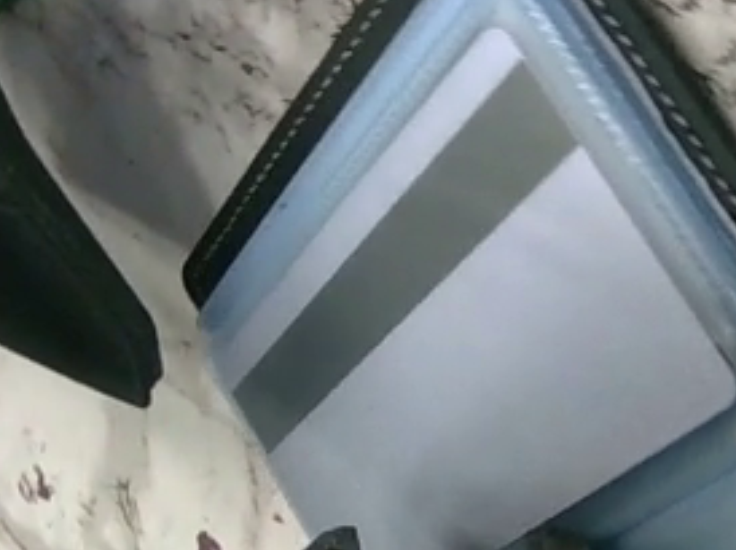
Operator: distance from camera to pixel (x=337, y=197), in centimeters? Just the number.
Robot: 15.9
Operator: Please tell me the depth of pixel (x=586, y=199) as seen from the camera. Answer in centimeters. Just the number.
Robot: 12.5
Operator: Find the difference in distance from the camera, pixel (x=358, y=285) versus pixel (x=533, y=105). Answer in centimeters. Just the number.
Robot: 2.8
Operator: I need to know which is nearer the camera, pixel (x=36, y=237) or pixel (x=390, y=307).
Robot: pixel (x=390, y=307)
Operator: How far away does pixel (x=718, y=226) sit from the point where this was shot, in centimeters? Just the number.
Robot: 11.7
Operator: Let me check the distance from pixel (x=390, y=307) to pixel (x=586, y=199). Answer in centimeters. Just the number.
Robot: 3.9
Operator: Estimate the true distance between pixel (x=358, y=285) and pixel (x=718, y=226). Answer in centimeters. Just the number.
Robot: 5.8
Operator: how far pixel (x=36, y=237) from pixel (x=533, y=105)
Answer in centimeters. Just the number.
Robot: 9.3
